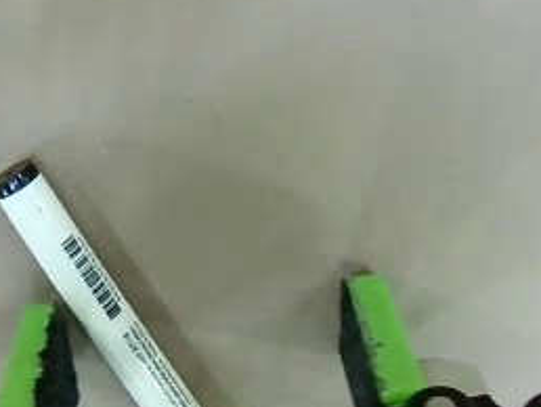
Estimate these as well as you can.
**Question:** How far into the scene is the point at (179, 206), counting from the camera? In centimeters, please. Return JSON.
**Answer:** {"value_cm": 14.8}

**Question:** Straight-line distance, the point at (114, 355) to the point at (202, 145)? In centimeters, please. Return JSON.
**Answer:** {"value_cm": 4.9}

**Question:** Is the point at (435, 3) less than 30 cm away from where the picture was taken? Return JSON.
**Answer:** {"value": true}

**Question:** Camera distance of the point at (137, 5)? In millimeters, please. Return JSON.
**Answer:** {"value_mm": 131}

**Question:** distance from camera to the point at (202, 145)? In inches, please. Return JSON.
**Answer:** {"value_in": 5.6}

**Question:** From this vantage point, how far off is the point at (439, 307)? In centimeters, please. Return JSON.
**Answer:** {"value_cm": 16.3}

